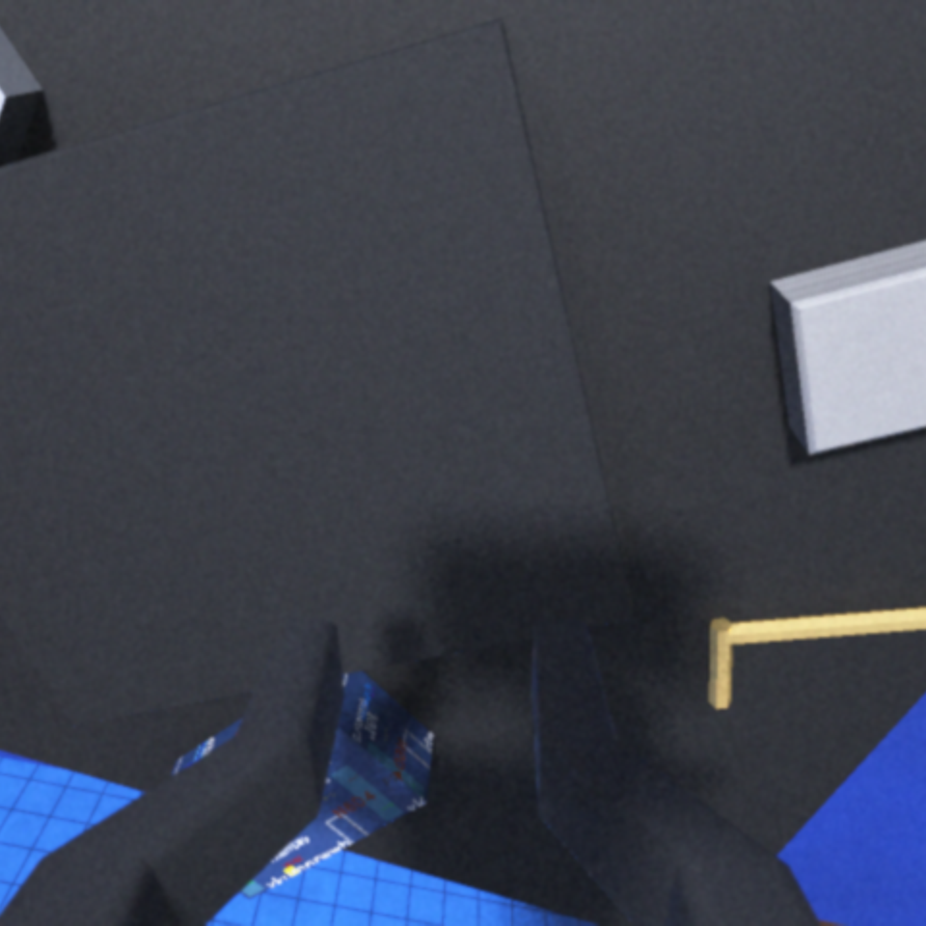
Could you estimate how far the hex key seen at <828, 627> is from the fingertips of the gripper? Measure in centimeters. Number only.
15.6
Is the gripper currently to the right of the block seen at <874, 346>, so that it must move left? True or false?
False
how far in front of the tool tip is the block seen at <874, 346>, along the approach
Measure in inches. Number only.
3.0
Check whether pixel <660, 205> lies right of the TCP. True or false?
True
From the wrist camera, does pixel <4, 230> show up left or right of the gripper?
left
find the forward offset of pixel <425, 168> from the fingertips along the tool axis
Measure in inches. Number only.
2.7
